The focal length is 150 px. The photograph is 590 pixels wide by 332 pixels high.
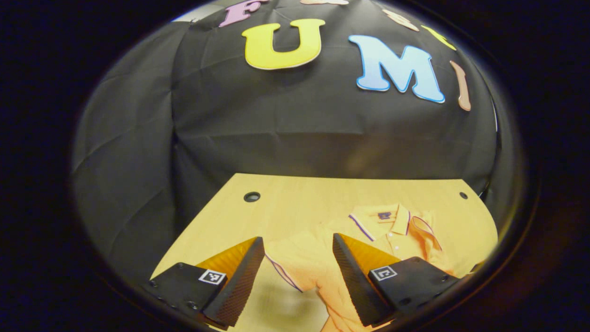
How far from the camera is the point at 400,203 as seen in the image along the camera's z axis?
0.370 m

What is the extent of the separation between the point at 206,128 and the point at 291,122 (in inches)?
14.50

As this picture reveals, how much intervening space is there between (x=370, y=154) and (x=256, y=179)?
1.493ft

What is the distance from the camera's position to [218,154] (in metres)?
0.598

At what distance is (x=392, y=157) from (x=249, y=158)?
0.572 m

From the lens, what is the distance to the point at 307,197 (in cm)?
45.3

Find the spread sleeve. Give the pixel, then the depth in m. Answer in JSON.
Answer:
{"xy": [296, 261], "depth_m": 0.242}

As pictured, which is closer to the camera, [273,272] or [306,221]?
[273,272]

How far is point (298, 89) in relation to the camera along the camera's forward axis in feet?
1.499

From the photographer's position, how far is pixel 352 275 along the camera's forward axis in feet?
0.221

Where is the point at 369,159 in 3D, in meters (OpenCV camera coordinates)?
(0.282, -0.030, 0.519)

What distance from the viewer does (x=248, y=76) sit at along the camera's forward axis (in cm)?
44.2

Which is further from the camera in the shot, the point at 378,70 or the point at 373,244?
the point at 378,70

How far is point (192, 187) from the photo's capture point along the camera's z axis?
700mm

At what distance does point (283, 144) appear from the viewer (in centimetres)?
55.4

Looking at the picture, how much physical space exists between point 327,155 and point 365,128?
0.596 ft

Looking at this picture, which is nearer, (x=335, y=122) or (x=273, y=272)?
(x=273, y=272)

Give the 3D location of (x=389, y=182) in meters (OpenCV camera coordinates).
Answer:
(0.367, 0.072, 0.496)
